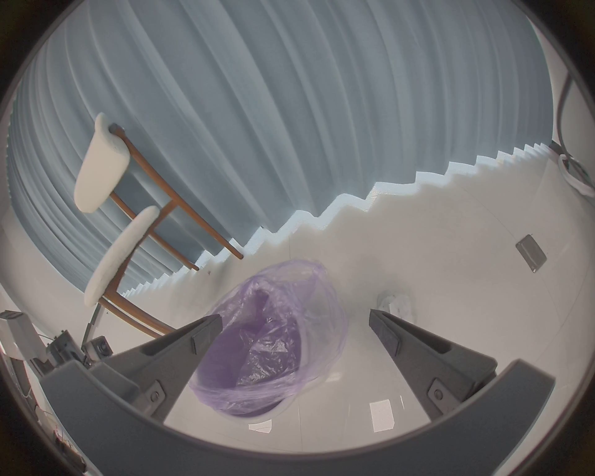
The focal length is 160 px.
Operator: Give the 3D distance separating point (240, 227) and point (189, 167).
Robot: About 337 mm.
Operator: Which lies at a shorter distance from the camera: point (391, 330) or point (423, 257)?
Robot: Point (391, 330).
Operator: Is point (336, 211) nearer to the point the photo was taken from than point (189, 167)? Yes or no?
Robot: No.
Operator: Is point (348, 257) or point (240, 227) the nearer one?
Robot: Point (348, 257).
